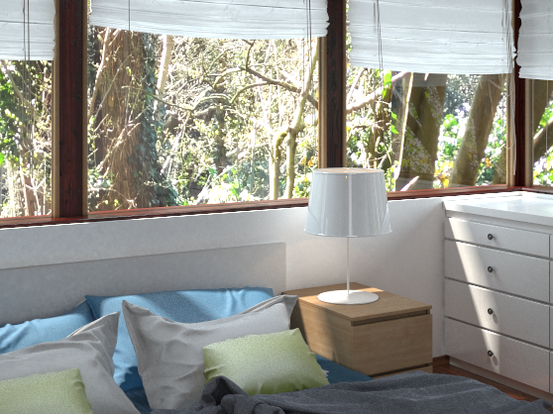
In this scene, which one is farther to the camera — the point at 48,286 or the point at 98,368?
the point at 48,286

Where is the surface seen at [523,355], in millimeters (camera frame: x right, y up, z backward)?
(1195, -709, -4231)

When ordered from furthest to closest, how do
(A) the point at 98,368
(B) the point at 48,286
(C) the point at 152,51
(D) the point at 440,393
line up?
(C) the point at 152,51 > (B) the point at 48,286 > (A) the point at 98,368 > (D) the point at 440,393

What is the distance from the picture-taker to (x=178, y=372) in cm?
327

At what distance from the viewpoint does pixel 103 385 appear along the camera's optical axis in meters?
3.14

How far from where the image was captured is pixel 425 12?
4.64 m

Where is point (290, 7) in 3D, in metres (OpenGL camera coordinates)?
(0.07, 0.99, -4.21)

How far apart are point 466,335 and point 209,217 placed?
1553 mm

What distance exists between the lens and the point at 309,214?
393 cm

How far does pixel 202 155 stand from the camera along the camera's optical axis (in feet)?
13.5

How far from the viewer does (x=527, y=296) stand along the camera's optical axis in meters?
4.18

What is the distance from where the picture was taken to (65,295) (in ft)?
12.1

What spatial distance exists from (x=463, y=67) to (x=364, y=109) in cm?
70

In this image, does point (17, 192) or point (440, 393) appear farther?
point (17, 192)

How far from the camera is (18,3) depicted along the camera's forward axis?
358cm

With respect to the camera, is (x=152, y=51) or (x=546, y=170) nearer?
(x=152, y=51)

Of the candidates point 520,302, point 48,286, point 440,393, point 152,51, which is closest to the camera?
point 440,393

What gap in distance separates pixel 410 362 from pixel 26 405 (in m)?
1.69

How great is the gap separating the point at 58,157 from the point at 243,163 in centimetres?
90

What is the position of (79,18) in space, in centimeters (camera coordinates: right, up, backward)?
(-86, 82, -374)

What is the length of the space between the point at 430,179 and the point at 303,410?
231 cm

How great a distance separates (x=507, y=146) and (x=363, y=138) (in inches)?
41.3

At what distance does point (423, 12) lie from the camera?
4.63 metres
